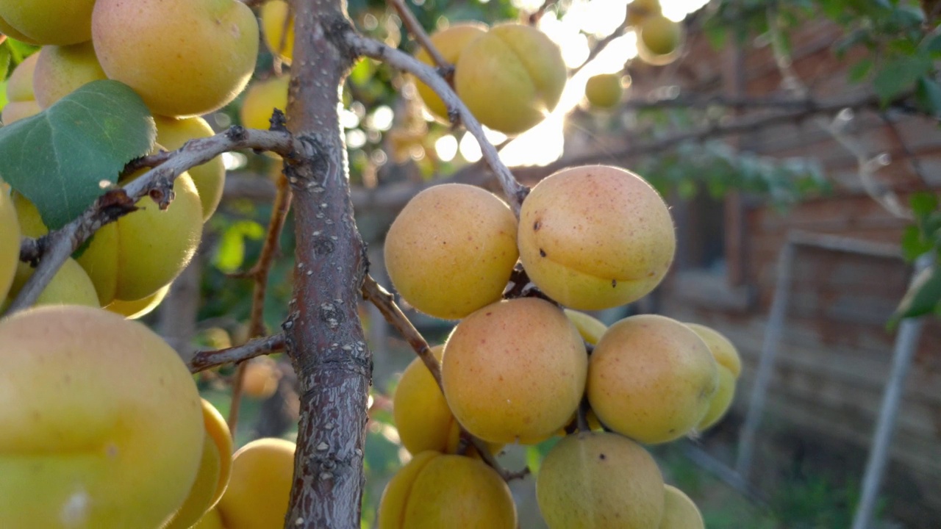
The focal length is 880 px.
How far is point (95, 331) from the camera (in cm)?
16.7
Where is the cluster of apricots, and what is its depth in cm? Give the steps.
Pixel: (548, 355)
Endpoints: (531, 191), (565, 527)
Span in the image = √((565 - 531)² + (527 - 191)²) = 338 px
Actual span ≈ 9.7 cm
Depth = focal length × actual span / span in the image = 880 × 9.7 / 338 = 25.3 cm
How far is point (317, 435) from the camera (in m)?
0.190
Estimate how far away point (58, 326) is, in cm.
16.4
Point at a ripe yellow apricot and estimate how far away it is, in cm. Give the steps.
Pixel: (595, 237)
Endpoints: (520, 228), (674, 247)
Span in the image = √((674 - 520)² + (247 - 228)²) = 155 px
Actual span ≈ 4.3 cm
Depth = focal length × actual span / span in the image = 880 × 4.3 / 155 = 24.4 cm
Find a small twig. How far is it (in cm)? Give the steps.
Pixel: (138, 191)
Endpoints: (9, 312), (285, 132)
Span in the image = √((285 - 9)² + (312 - 132)²) = 330 px
Actual span ≈ 6.9 cm
Depth = focal length × actual span / span in the image = 880 × 6.9 / 330 = 18.4 cm
